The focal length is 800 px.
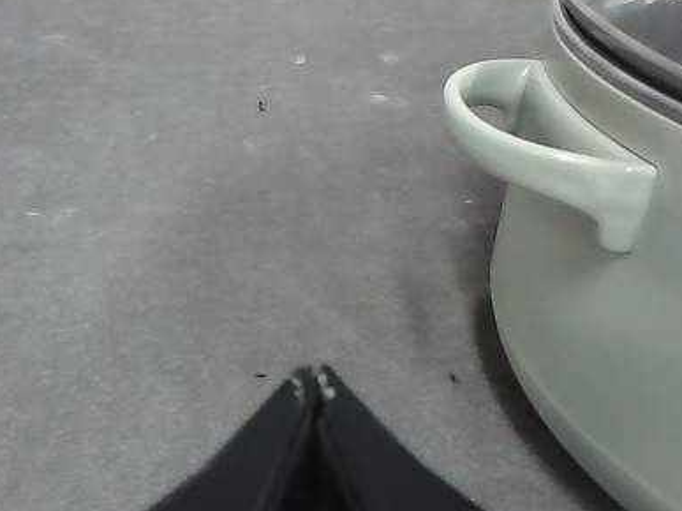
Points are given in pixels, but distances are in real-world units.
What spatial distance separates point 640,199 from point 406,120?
0.30 m

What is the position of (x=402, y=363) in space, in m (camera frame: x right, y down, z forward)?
(0.024, 0.042, 0.309)

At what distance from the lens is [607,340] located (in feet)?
0.74

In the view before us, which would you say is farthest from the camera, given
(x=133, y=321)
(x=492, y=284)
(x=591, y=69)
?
(x=133, y=321)

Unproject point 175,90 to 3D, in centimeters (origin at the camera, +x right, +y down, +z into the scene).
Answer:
(-10.7, -10.7, 51.3)

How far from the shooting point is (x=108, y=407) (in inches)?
11.17

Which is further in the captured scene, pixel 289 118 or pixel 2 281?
pixel 289 118

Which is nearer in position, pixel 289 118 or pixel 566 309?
pixel 566 309

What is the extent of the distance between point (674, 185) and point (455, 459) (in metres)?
0.12

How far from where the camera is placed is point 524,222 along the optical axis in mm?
261

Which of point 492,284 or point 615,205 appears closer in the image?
point 615,205

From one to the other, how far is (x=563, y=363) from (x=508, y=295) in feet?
0.13

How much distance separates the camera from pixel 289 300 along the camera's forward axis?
338 mm

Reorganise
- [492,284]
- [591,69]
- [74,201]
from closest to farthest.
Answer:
[591,69] < [492,284] < [74,201]

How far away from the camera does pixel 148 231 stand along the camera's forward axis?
377 millimetres

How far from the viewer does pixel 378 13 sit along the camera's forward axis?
2.148ft

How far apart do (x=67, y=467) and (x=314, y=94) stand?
317 millimetres

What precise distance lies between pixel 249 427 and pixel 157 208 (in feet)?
0.99

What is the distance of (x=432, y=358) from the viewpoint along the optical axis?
312mm

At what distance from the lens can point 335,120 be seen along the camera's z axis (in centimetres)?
48.5

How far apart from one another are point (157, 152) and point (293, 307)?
0.16 meters

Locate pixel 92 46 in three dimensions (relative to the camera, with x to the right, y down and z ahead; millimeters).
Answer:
(-181, -153, 576)

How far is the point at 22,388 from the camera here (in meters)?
0.29
